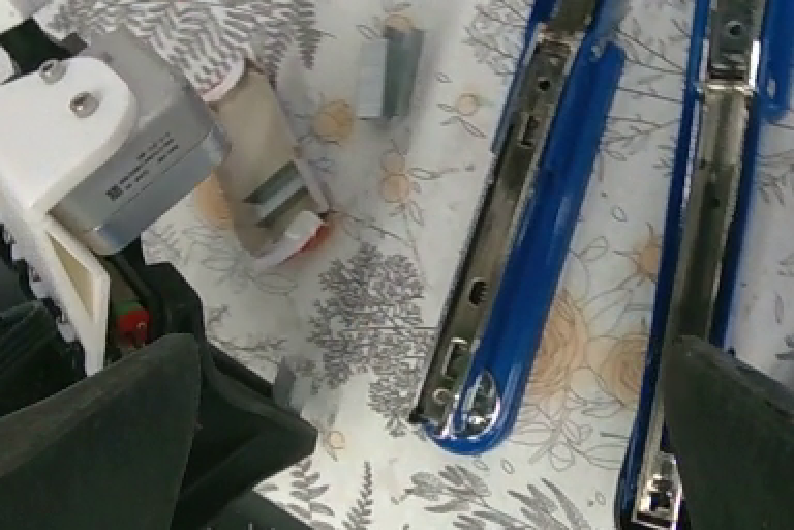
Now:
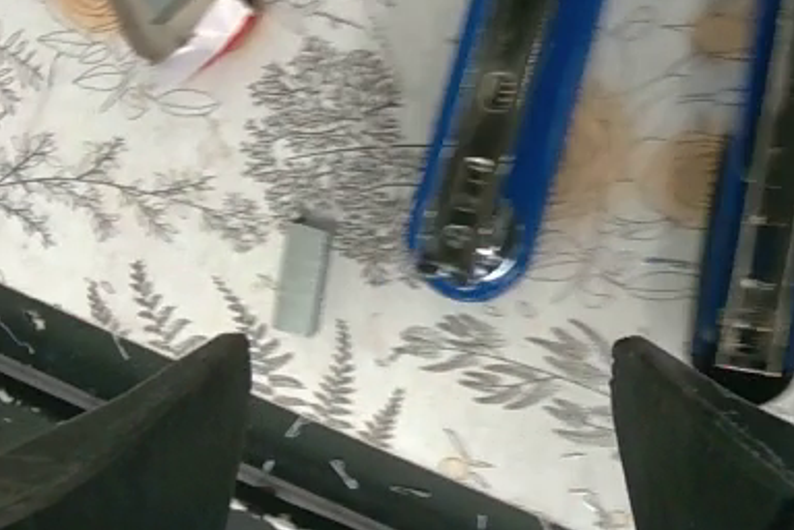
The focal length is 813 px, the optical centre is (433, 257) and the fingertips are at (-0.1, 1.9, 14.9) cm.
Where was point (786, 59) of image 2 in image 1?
[686, 271]
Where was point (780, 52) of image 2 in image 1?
[682, 266]
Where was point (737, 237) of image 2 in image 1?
[649, 412]
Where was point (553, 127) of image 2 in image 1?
[527, 321]
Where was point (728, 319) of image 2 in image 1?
[642, 483]
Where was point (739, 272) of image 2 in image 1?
[650, 443]
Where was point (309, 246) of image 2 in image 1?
[349, 399]
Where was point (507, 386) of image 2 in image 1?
out of view
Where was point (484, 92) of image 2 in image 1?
[467, 290]
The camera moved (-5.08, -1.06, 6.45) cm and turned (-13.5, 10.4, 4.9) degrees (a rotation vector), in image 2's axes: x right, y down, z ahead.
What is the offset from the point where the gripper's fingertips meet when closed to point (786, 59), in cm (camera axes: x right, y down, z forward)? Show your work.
Same point in image 1: (686, 271)
Lens distortion: small
Without the rotation = (686, 271) rotated by (13.5, -10.4, -4.9) degrees = (527, 64)
Disparity in x = 527 - 786 = -259 px
Pixels from centre = 527 - 433 = 94 px
Depth = (focal length * move right - pixels from centre * move ahead) / disparity = (813 * (-5.08) - 94 * 6.45) / (-259) = (-4130.04 - 606.3) / (-259) = -4736.34 / (-259) = 18.3 cm
Right of the camera = (x - centre x) * depth / focal length = (786 - 433) * 18.3 / 813 = 7.9 cm
Down from the camera = (y - centre y) * depth / focal length = (59 - 257) * 18.3 / 813 = -4.5 cm
From the fingertips = (right, down, depth) - fingertips = (7.9, -4.5, 18.3) - (-0.1, 1.9, 14.9) = (8.0, -6.4, 3.4) cm
Between the fingers? no
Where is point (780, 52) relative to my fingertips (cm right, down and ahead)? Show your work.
Same point in image 1: (682, 266)
Lens distortion: small
Without the rotation = (682, 266) rotated by (13.5, -10.4, -4.9) degrees = (523, 59)
Disparity in x = 523 - 780 = -257 px
Pixels from centre = 523 - 433 = 90 px
Depth = (focal length * move right - pixels from centre * move ahead) / disparity = (813 * (-5.08) - 90 * 6.45) / (-257) = (-4130.04 - 580.5) / (-257) = -4710.54 / (-257) = 18.3 cm
Right of the camera = (x - centre x) * depth / focal length = (780 - 433) * 18.3 / 813 = 7.8 cm
Down from the camera = (y - centre y) * depth / focal length = (52 - 257) * 18.3 / 813 = -4.6 cm
From the fingertips = (right, down, depth) - fingertips = (7.8, -4.6, 18.3) - (-0.1, 1.9, 14.9) = (7.9, -6.5, 3.4) cm
Between the fingers? no
